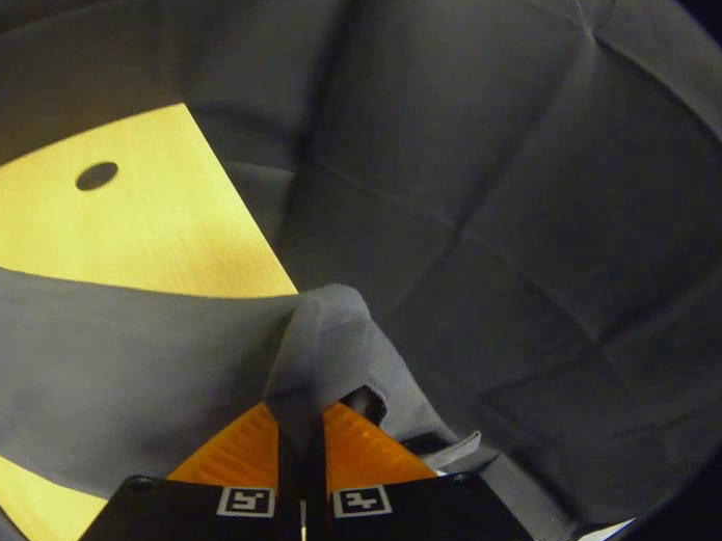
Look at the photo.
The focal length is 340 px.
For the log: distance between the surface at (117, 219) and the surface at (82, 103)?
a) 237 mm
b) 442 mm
a
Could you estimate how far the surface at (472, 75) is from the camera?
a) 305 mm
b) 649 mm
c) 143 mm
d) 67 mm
a
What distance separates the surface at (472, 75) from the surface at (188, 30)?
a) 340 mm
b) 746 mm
a
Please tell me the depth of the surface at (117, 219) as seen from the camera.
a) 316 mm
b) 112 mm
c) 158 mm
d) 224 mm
d
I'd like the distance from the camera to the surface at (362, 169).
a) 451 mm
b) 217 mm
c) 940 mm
a
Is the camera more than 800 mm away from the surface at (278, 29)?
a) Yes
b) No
b
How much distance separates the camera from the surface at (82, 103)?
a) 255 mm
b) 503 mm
a
